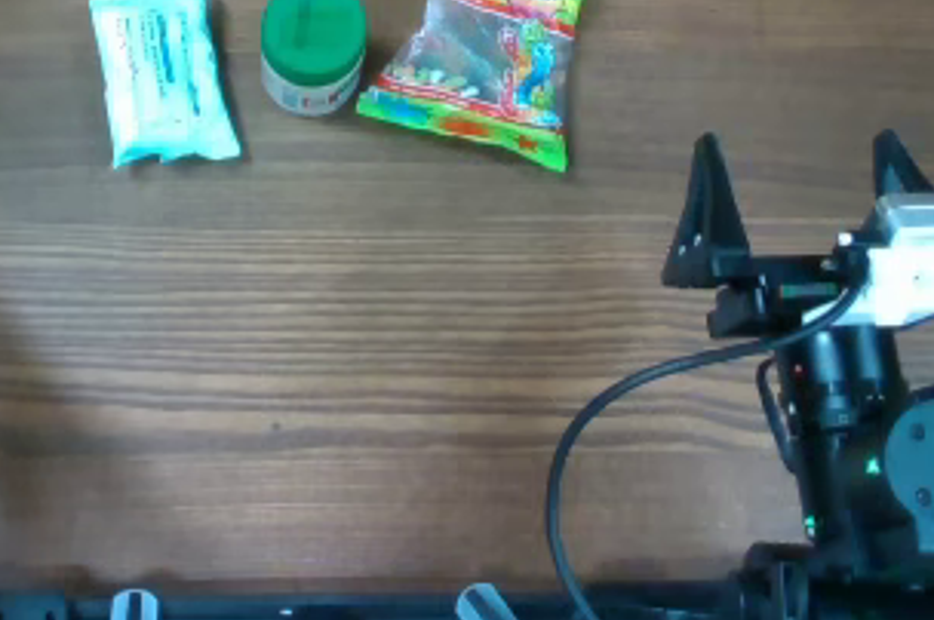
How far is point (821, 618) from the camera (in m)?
0.635
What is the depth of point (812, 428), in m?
0.687
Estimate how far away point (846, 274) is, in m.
0.680
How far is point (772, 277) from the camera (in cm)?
67.7
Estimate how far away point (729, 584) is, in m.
0.723
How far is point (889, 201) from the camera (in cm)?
74.4
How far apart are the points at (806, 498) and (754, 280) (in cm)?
10.7
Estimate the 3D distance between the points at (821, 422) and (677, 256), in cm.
10.7
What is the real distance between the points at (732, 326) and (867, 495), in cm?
11.8
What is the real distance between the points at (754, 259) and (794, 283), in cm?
2.2
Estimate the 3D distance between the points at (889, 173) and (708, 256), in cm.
13.7
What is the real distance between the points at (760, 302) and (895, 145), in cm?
13.1
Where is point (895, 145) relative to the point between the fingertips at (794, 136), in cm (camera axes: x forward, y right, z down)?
-1.0, 4.9, 0.5
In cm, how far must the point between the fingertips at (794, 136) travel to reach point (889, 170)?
5.4
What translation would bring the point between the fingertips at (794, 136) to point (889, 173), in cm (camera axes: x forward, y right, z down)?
0.2, 5.1, 2.0
